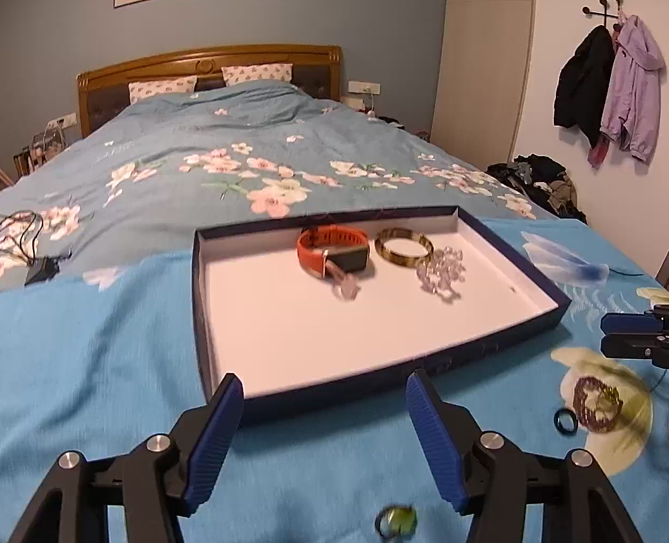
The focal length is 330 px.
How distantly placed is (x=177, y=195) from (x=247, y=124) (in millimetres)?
917

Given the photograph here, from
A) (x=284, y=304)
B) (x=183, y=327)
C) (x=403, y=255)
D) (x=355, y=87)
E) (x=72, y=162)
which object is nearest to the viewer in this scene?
(x=183, y=327)

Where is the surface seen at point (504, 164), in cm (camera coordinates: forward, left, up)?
(161.5, -96.1, 61.7)

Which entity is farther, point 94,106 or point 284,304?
point 94,106

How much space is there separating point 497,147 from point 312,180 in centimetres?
177.9

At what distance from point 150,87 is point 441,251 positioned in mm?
2035

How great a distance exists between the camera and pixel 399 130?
1.300 meters

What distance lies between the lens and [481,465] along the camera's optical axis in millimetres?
66

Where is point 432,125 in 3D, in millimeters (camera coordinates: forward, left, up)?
(2509, -828, 1248)

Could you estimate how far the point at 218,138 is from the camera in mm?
904

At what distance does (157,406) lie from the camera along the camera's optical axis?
0.164 meters

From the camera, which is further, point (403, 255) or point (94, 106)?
point (94, 106)

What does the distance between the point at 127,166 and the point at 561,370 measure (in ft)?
3.084

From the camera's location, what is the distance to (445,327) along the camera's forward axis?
24.6cm

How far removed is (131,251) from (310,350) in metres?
0.339

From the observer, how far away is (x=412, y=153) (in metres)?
1.065

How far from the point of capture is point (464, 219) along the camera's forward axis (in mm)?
368

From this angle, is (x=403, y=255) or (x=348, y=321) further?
(x=403, y=255)

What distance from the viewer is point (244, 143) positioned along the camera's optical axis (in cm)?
89.2

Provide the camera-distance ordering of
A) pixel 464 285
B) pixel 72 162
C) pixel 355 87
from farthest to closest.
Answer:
pixel 355 87 → pixel 72 162 → pixel 464 285

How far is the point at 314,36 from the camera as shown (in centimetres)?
185.1

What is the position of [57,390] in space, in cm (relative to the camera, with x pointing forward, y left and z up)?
(15.1, 18.7, -7.7)

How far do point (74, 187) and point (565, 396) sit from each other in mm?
1094
